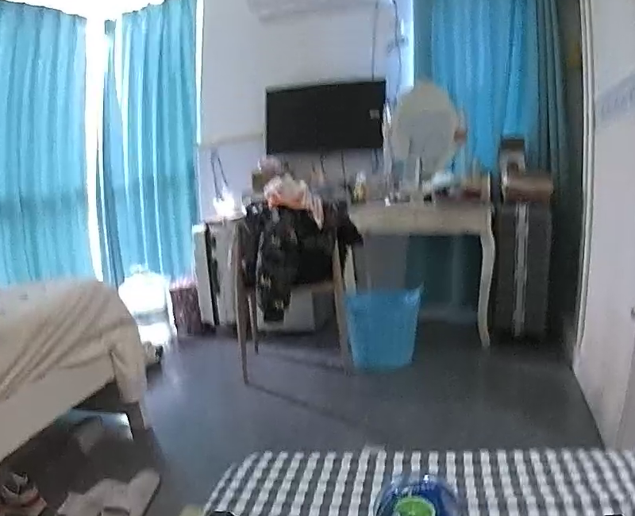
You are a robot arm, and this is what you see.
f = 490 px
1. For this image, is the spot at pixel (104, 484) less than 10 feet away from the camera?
Yep.
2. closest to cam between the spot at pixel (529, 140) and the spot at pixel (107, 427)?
spot at pixel (107, 427)
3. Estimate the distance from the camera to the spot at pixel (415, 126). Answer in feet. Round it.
8
